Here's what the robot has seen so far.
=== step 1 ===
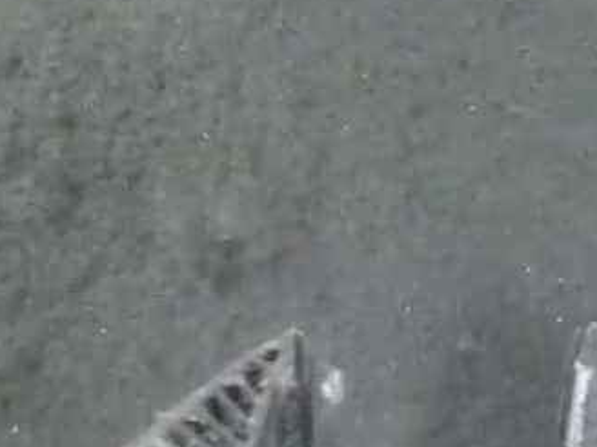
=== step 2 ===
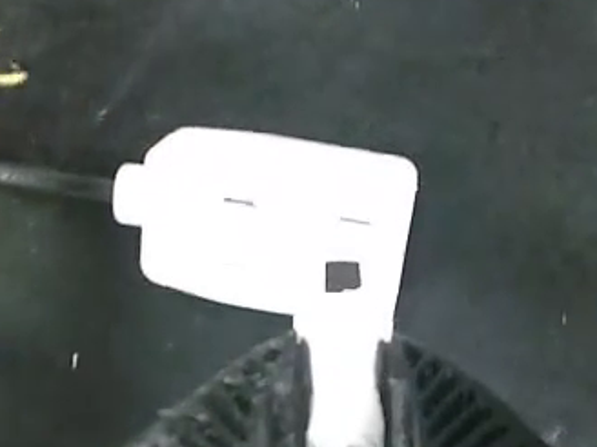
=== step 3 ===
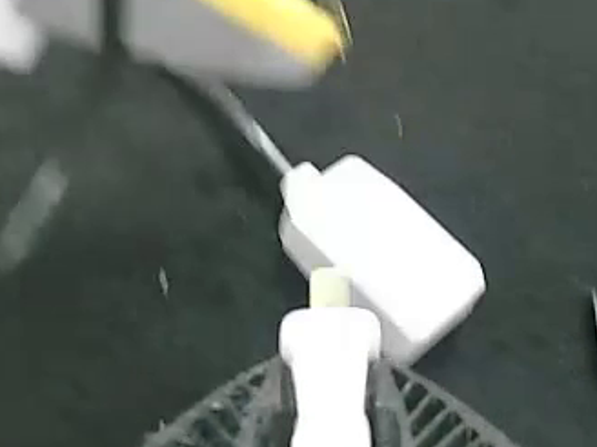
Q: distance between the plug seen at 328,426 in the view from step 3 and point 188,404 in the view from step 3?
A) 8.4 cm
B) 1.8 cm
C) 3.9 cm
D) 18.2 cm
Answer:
A
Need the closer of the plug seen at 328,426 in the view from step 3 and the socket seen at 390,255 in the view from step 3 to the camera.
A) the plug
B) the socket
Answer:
A
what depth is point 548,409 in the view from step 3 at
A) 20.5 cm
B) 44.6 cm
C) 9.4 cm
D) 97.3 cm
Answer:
A
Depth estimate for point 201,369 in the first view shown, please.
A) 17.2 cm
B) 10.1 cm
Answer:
A
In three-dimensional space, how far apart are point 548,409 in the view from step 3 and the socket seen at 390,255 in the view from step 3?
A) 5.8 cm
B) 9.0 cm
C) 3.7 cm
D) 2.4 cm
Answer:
A
